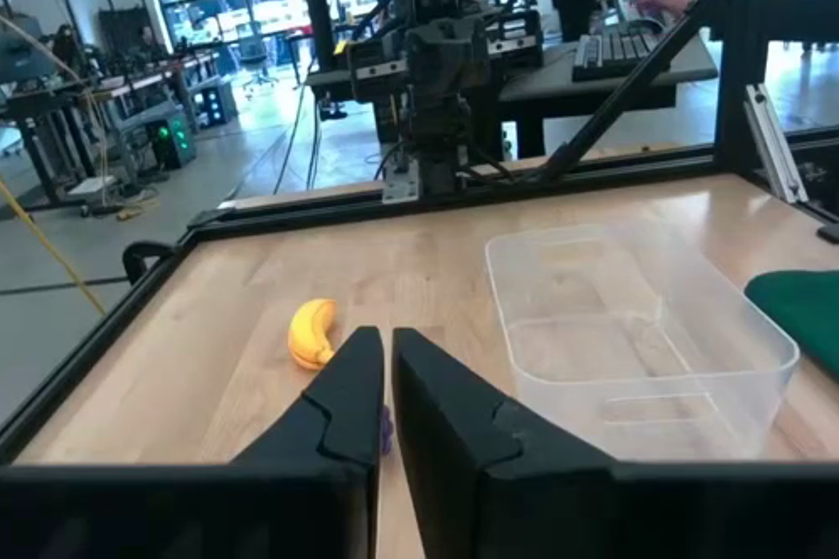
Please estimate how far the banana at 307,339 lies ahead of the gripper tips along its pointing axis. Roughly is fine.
32 cm.
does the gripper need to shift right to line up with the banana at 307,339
No.
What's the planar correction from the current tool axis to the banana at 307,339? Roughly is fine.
4 cm to the left and 17 cm down.
